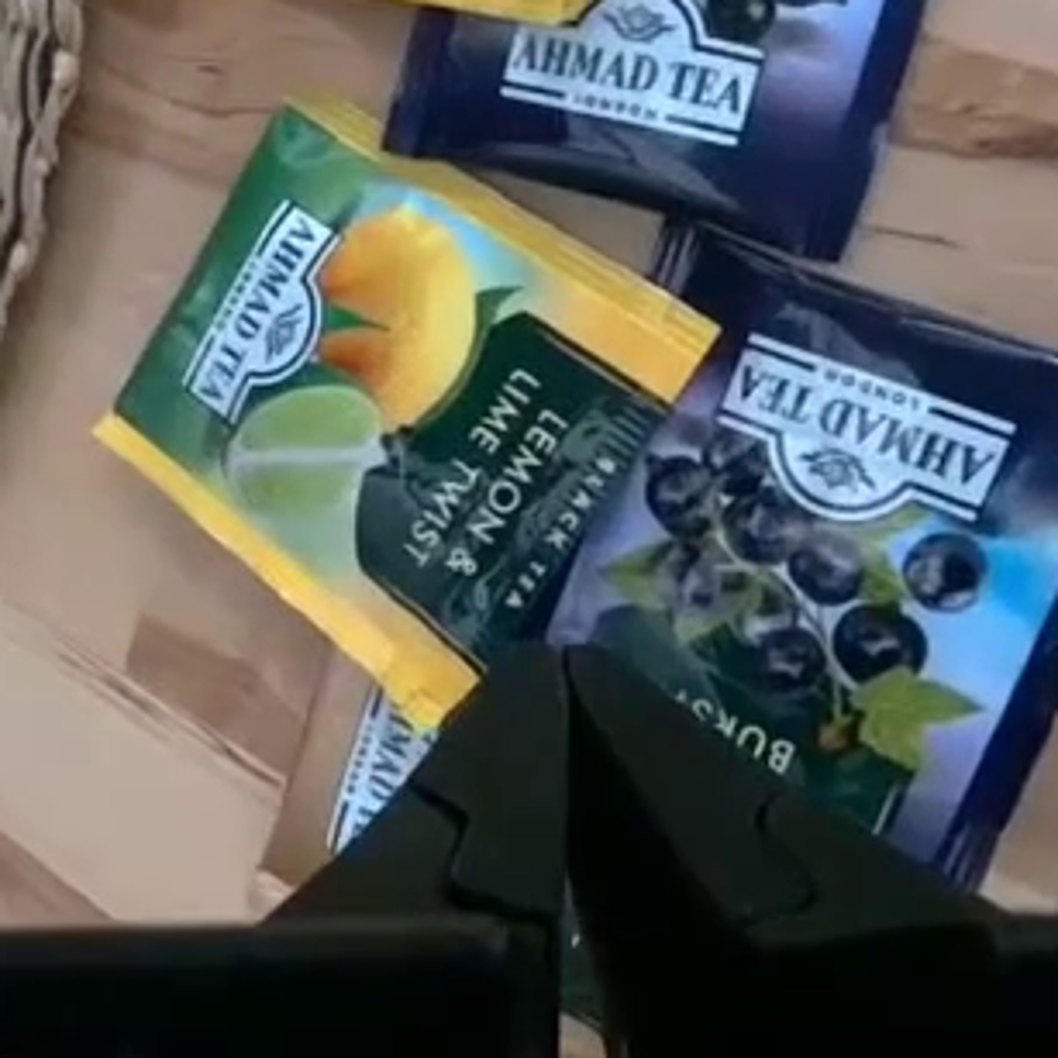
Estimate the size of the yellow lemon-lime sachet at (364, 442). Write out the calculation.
Real span ~ 6.3 cm
Opposite edges: (278, 588), (508, 204)
Apparent span = sqrt((508 - 278)**2 + (588 - 204)**2) = 448 px
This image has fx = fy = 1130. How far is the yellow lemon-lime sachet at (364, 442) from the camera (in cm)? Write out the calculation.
Distance = focal length * real span / apparent span = 1130 * 6.3 / 448 = 15.9 cm
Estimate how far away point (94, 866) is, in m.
0.194
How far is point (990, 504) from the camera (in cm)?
12.4
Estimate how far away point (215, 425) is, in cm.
16.7
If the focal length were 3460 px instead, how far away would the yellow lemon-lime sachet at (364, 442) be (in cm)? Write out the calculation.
Distance = focal length * real span / apparent span = 3460 * 6.3 / 448 = 48.7 cm
